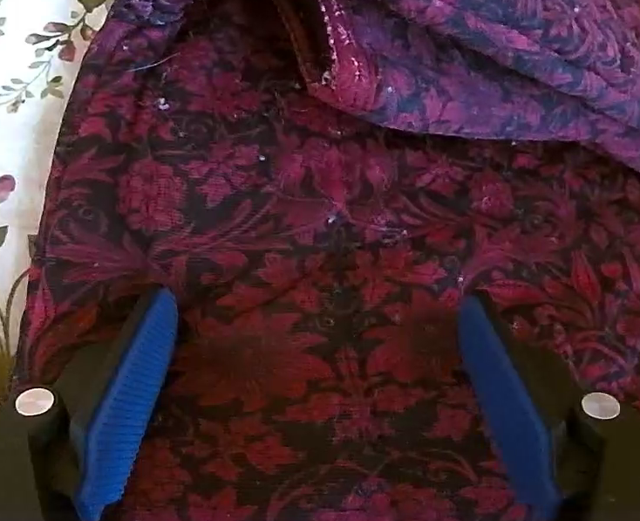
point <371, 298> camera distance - 12.3 centimeters
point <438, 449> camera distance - 10.6 centimeters
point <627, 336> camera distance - 13.9 centimeters
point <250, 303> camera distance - 11.6 centimeters
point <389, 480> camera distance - 10.0 centimeters
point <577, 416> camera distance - 7.2 centimeters
